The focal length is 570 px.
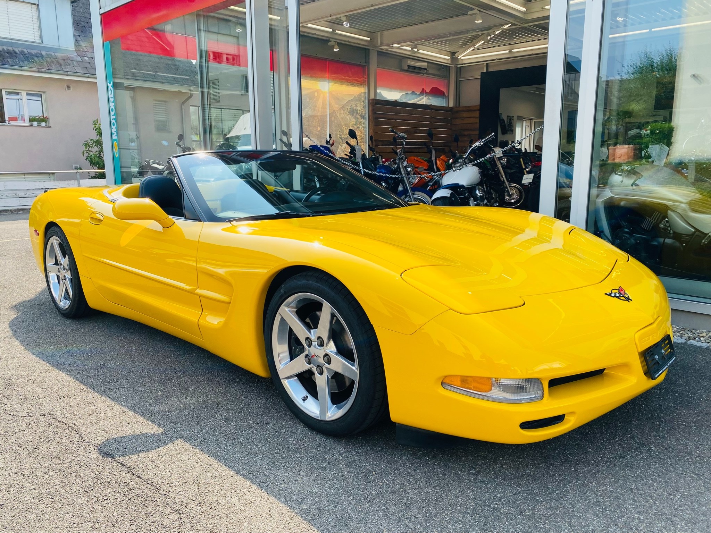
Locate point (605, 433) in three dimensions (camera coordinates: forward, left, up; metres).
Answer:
(2.24, -0.98, -0.66)

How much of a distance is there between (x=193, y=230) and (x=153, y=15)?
6.70m

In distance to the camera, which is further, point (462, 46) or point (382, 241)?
point (462, 46)

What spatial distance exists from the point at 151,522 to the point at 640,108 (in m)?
4.03

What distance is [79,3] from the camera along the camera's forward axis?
64.0 ft

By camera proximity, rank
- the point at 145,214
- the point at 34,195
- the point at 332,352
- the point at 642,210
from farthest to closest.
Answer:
the point at 34,195 → the point at 642,210 → the point at 145,214 → the point at 332,352

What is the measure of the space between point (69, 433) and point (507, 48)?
47.3 ft

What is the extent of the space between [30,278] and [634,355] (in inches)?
206

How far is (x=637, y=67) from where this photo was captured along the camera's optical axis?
4070mm

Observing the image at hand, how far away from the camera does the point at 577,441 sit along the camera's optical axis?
7.18 ft

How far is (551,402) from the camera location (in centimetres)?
179

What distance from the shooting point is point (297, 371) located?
234 centimetres

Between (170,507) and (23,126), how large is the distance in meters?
18.4

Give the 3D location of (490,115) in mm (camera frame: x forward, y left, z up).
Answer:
(15750, -3717, 4167)

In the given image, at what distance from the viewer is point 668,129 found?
399 cm

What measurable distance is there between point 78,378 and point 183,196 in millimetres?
1069

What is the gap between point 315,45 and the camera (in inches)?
512

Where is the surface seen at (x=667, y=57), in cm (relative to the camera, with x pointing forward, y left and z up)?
(396, -216, 145)

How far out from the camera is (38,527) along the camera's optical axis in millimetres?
1748

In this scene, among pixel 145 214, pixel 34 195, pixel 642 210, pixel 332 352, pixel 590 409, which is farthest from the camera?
pixel 34 195

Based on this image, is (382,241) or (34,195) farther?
(34,195)

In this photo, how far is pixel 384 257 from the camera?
2066 mm

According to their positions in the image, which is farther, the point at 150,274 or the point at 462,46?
the point at 462,46
